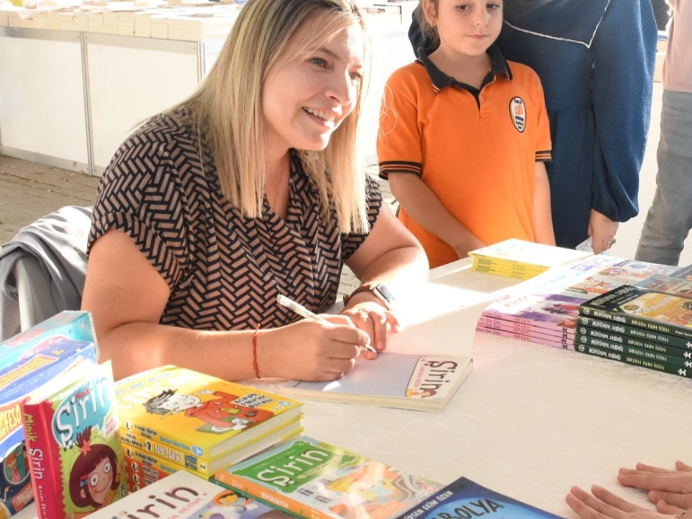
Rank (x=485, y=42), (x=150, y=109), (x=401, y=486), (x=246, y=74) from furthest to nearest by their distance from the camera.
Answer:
1. (x=150, y=109)
2. (x=485, y=42)
3. (x=246, y=74)
4. (x=401, y=486)

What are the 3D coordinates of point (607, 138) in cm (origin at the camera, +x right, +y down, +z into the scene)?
(68, -31, 265)

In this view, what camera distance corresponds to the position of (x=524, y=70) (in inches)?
101

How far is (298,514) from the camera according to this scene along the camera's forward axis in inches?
41.0

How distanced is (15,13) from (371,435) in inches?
245

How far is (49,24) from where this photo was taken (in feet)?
22.1

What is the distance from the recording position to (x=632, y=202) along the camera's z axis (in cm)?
273

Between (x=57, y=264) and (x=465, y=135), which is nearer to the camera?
(x=57, y=264)

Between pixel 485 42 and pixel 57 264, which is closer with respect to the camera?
pixel 57 264

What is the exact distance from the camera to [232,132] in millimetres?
1778

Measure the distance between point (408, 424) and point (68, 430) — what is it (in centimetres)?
48

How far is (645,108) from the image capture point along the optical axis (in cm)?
264

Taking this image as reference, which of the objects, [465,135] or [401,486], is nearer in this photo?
[401,486]

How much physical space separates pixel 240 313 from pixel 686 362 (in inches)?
29.4

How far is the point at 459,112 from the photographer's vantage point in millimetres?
2473

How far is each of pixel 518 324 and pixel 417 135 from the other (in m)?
0.88

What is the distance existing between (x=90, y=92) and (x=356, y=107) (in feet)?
16.6

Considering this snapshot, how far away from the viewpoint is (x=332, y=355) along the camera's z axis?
1541mm

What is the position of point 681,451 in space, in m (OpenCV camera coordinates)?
(0.43, 0.24, 1.31)

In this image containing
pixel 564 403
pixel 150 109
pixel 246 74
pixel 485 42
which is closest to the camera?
pixel 564 403

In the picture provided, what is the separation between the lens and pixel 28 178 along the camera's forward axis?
22.6 feet

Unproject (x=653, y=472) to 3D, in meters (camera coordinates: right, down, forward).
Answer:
(0.36, 0.25, 1.20)

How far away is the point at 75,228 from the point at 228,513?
3.36 ft
